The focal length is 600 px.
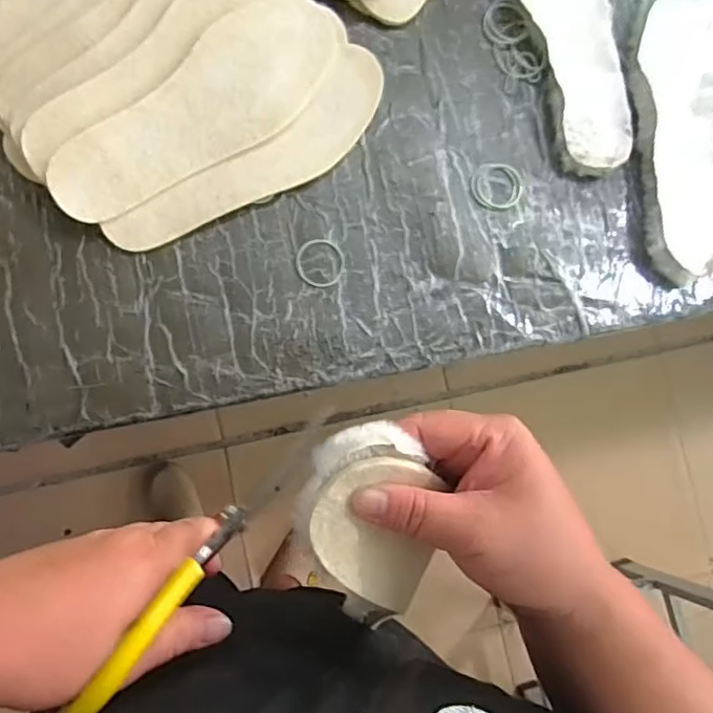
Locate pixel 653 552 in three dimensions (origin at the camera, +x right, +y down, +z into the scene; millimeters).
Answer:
(675, 453, 1427)

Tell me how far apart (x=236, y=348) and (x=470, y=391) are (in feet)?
2.981

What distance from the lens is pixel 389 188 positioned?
54.3 cm

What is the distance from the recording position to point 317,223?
52.6cm

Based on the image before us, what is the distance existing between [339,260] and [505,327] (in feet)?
0.513

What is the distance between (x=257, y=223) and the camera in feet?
1.683

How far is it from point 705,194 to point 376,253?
301 mm

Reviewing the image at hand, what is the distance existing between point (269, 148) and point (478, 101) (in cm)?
20.1

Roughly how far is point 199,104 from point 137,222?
0.358ft

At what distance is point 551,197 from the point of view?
22.42 inches

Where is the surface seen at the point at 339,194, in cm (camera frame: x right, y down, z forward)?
(-1.7, -14.1, 53.3)

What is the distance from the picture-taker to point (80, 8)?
1.566 ft

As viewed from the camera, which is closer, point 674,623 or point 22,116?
point 22,116

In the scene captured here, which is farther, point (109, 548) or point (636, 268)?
point (636, 268)

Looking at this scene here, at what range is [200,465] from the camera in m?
1.203

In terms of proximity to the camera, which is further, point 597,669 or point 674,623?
point 674,623

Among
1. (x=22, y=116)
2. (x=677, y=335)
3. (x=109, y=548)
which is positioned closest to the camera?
(x=109, y=548)

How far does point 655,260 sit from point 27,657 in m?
0.557

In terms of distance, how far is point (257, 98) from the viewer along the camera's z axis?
507 mm

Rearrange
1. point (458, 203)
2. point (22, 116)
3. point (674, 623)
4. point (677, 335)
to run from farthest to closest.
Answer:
point (677, 335) > point (674, 623) > point (458, 203) > point (22, 116)

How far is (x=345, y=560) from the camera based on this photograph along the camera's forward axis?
0.265 m

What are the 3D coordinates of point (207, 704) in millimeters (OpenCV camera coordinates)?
(-60, 139, 226)

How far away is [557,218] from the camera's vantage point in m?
0.567
